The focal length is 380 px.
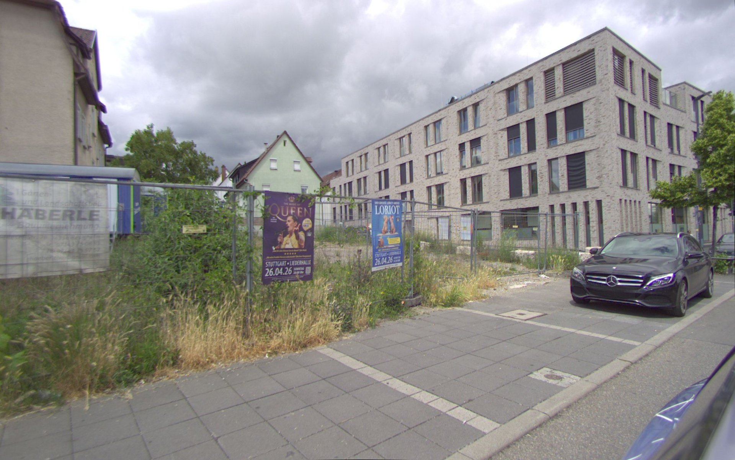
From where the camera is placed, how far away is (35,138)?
15.4 metres

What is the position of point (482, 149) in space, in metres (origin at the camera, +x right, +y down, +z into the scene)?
(10.97, -6.70, 34.87)

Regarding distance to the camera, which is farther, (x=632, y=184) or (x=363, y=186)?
(x=363, y=186)

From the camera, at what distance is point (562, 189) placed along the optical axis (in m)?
28.0

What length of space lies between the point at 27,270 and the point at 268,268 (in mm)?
2374

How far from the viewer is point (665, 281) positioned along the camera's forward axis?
21.5 feet

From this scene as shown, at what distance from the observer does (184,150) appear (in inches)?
1541

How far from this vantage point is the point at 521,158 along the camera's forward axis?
31.0 m

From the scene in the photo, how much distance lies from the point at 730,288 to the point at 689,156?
31.8 metres

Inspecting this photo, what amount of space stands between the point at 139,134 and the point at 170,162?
550cm

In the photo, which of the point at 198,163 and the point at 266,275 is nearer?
the point at 266,275

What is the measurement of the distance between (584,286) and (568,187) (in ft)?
75.6

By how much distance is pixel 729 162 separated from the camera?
12.2 meters

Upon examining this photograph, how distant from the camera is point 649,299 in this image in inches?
257

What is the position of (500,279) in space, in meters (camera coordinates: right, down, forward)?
(3.81, 1.44, 10.49)

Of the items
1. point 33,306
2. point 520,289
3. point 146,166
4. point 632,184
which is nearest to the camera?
point 33,306

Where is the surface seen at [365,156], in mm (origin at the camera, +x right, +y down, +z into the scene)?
(424, -9655, 55431)

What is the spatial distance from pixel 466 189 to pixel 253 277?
36.6m

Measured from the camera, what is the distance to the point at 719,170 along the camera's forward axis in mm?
12563

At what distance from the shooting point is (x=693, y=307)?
7.24m

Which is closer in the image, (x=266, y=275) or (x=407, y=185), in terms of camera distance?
(x=266, y=275)

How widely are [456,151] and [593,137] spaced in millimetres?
13601

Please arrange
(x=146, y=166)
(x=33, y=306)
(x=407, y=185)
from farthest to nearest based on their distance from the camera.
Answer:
(x=407, y=185) → (x=146, y=166) → (x=33, y=306)
